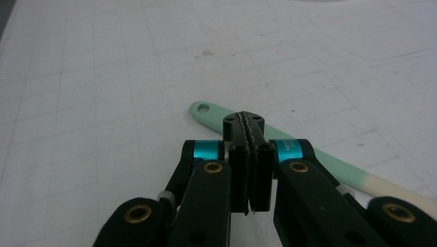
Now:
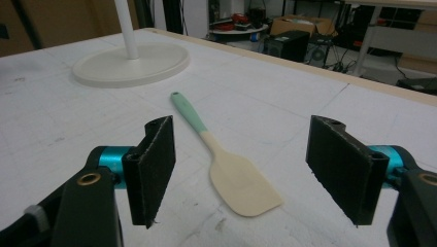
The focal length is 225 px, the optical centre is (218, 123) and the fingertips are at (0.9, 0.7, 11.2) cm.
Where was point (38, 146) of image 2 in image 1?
[185, 54]
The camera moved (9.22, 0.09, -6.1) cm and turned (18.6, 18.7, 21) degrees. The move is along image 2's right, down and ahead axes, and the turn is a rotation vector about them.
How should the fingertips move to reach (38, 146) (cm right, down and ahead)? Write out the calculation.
In image 1: (185, 54)
Lens distortion: small
With the camera's turn undone = (185, 54) rotated by (-18.6, -18.7, -21) degrees = (95, 156)
Parallax in x = 95 - 38 = 57 px
Pixels from centre = 95 - 218 = -123 px
Depth = (focal length * move right - pixels from centre * move ahead) / parallax = (225 * 9.22 - (-123) * (-6.1)) / 57 = (2074.5 - 750.3) / 57 = 1324.2 / 57 = 23.2 cm
Right of the camera ~ -18.7 cm
Down from the camera ~ 2.5 cm
Offset = (right, down, depth) - fingertips = (-18.7, 2.5, 23.2) - (0.9, 0.7, 11.2) = (-19.6, 1.8, 12.0) cm
Between the fingers? no
